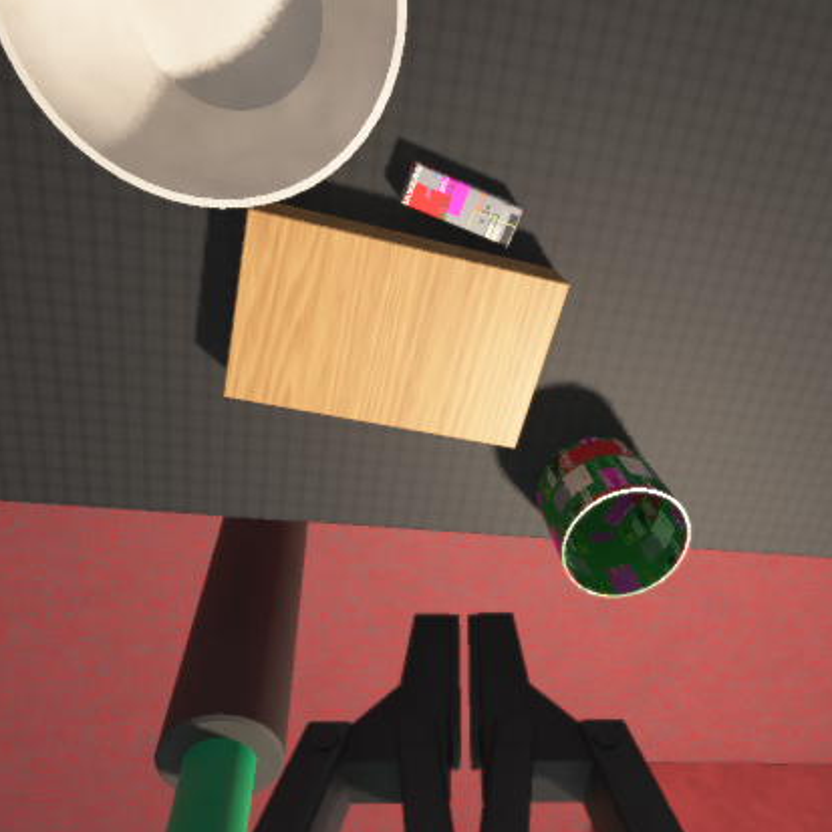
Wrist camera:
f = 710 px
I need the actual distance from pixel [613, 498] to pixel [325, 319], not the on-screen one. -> 22.3 centimetres
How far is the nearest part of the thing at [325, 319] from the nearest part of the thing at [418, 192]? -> 0.8 centimetres
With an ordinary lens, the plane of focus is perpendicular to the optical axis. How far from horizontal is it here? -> 26°
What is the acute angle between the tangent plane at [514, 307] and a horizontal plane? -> 0°
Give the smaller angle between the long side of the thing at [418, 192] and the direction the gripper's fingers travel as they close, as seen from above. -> 24°
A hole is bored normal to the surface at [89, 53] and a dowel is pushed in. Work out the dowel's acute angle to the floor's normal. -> 61°
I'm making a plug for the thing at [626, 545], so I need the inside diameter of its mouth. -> 7.2 centimetres
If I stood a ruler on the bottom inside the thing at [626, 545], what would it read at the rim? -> 6.1 centimetres
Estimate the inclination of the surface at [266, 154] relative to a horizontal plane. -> 62°
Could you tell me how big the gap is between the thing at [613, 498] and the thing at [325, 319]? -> 4.0 centimetres
